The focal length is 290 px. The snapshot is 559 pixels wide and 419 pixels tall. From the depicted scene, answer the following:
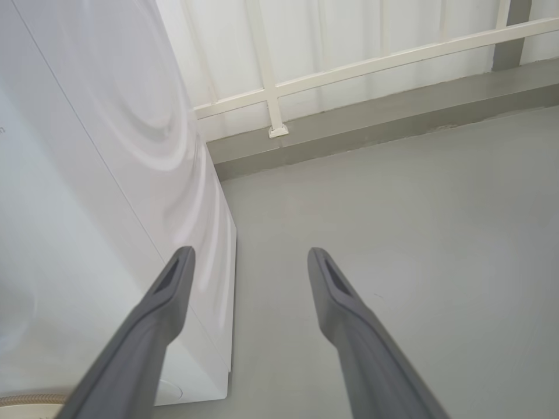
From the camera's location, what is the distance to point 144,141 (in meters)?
0.328

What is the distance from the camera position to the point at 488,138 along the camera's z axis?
0.952m

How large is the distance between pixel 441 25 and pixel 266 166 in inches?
29.23

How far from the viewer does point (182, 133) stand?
48.4 cm

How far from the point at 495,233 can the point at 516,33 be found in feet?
2.814

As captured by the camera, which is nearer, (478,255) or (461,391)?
(461,391)

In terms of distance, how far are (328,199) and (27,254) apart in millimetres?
726

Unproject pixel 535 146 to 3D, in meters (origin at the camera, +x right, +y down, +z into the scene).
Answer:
(0.702, -0.172, 0.870)

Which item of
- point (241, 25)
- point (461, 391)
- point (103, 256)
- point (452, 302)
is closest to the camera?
point (103, 256)

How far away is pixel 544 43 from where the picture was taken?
1195 millimetres

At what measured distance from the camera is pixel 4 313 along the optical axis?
285 mm

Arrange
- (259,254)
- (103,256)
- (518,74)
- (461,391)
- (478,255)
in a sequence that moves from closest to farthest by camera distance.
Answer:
(103,256), (461,391), (478,255), (259,254), (518,74)

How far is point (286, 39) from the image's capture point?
103.2 centimetres

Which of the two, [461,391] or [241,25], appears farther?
[241,25]

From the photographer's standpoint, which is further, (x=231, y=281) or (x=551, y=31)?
(x=551, y=31)

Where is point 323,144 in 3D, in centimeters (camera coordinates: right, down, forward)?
(14.8, -22.8, 105.1)

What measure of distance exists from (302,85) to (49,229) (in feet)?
3.353

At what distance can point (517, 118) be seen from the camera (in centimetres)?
101.9

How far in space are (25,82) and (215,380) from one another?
0.402 m

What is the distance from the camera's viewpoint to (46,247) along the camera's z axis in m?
0.221

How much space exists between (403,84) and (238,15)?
0.684 meters

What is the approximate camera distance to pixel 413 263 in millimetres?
609

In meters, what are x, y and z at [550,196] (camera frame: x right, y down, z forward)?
(0.599, -0.027, 0.695)
